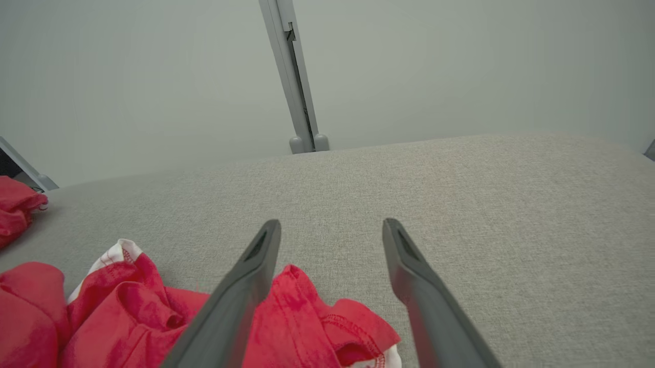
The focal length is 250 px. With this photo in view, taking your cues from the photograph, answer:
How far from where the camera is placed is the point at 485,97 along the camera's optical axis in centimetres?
60.0

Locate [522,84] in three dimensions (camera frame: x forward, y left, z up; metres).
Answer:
(0.573, -0.453, 0.280)

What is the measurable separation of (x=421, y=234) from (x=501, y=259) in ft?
0.203

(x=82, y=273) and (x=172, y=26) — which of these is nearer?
(x=82, y=273)

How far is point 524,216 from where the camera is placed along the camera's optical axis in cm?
22.1

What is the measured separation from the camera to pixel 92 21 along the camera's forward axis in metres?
0.533

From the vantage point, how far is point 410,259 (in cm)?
8.2

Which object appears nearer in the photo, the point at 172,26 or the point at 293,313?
the point at 293,313

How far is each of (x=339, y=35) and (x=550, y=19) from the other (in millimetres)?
432

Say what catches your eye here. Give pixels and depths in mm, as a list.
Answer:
- red hem (312, 317): 134 mm

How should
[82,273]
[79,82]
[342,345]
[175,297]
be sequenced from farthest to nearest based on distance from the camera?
1. [79,82]
2. [82,273]
3. [175,297]
4. [342,345]

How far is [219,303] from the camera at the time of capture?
0.066m

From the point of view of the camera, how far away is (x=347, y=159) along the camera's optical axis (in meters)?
0.351

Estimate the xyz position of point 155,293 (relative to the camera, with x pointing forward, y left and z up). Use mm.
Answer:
(182, 127, -66)

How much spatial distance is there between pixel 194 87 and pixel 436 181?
634mm

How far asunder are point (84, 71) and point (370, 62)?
28.16 inches

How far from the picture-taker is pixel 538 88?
57.5 centimetres

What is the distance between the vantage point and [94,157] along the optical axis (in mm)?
787
